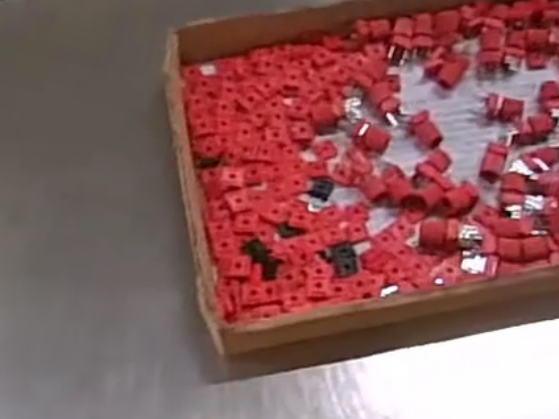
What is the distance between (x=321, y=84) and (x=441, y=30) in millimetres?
93

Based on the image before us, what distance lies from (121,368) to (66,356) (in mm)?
35

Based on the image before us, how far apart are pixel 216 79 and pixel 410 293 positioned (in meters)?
0.208

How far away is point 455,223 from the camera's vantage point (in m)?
0.494

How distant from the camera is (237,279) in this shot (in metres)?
0.484

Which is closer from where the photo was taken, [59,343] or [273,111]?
[59,343]

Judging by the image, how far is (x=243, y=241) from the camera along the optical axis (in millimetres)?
502

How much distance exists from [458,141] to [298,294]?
154 mm

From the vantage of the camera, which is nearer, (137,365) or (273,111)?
(137,365)

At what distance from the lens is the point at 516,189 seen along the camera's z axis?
1.663 ft

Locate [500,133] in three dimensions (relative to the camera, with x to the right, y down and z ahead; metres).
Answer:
(0.143, -0.049, 0.534)

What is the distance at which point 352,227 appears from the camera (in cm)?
50.4

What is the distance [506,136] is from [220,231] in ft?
0.636

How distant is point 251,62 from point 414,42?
0.113 meters

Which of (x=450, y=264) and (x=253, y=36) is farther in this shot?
(x=253, y=36)

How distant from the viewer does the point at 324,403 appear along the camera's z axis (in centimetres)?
44.9

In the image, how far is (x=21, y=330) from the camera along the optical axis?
0.501 m

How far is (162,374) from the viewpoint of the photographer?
46.8 centimetres

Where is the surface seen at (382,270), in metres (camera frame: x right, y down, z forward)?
(0.060, 0.036, 0.482)

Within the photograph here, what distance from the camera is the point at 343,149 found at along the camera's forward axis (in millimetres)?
540

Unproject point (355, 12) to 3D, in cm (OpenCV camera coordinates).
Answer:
(5.3, -13.9, 58.4)
